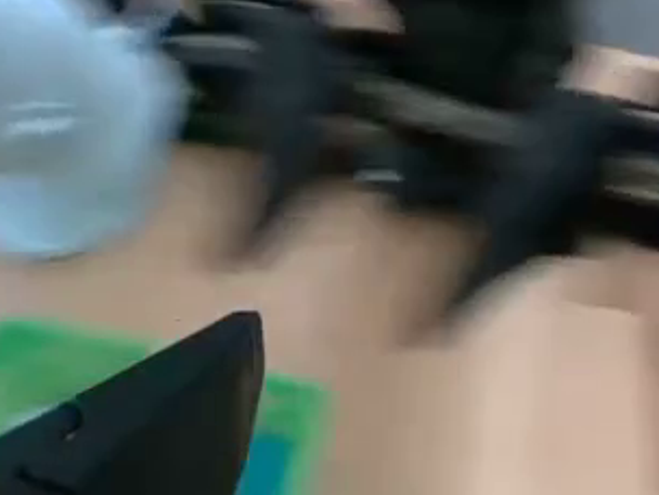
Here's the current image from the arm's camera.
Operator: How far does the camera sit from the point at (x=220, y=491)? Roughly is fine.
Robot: 0.09 m
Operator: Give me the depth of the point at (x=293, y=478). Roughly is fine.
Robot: 0.34 m
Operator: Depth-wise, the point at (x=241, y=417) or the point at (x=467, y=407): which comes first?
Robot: The point at (x=241, y=417)
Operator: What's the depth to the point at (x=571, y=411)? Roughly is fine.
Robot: 0.37 m
